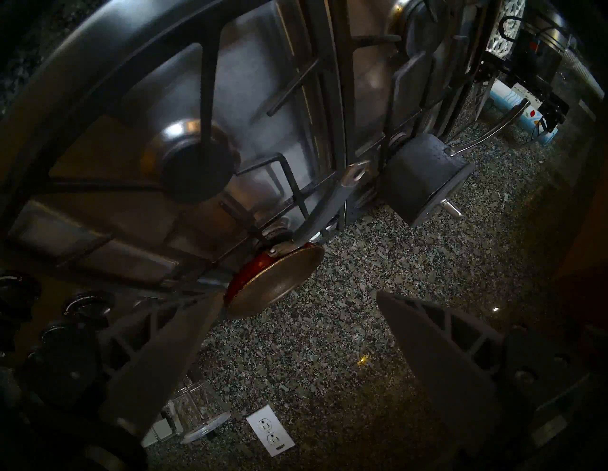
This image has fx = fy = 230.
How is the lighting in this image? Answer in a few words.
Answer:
Dim, with dark edges
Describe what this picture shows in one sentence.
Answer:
A gripper with two dark, pointed fingers reaches toward a gas stove and a speckled stone surface, where a small red-sided frying pan and a dark pot can be seen.
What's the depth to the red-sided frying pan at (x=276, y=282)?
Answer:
Looks like 44.7cm.
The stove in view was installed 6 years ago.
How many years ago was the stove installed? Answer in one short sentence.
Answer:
The stove was installed 6 years ago.
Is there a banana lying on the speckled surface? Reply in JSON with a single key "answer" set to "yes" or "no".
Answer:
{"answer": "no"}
